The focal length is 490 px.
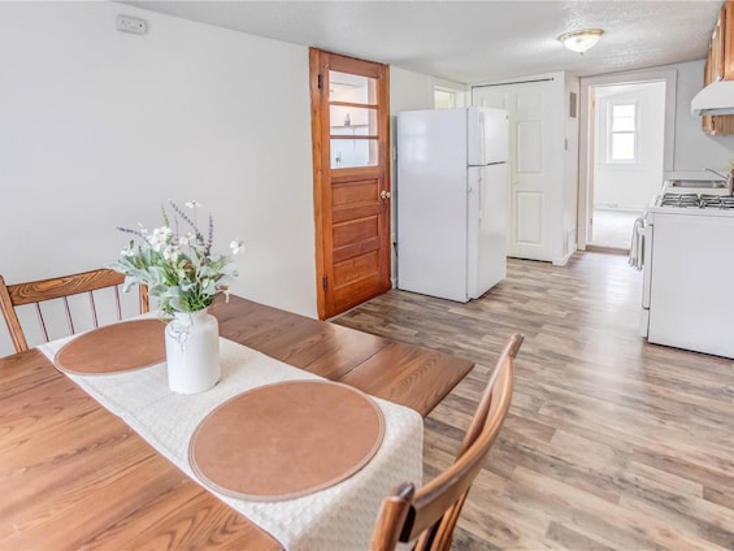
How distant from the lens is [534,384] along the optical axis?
2846mm

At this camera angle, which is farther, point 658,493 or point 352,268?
point 352,268

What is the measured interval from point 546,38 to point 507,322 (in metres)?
2.08

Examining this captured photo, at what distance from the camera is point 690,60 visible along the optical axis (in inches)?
187

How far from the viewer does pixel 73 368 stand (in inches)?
54.2

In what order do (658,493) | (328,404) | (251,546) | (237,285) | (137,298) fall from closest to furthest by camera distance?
(251,546) → (328,404) → (658,493) → (137,298) → (237,285)

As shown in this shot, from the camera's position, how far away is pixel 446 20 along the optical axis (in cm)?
290

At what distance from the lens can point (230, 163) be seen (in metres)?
3.01

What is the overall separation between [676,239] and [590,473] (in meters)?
1.81

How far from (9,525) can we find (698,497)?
2.20 meters

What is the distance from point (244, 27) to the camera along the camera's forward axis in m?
2.87

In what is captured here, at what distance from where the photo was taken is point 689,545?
5.51 ft

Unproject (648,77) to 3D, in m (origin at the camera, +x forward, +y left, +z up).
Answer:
(5.14, -2.90, 2.04)

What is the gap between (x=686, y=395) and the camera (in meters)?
2.68

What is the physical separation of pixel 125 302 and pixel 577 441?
2.31 m

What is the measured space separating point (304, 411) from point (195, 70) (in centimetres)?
230

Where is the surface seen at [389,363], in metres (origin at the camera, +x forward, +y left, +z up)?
(1.41, -0.06, -0.25)

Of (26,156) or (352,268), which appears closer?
(26,156)

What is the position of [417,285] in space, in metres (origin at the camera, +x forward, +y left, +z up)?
(4.63, -0.47, -0.09)

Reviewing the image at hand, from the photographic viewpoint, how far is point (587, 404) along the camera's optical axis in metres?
2.61

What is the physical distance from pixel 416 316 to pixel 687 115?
11.5 ft

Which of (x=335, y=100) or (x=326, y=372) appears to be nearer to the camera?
(x=326, y=372)

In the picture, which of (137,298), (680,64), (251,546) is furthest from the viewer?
(680,64)
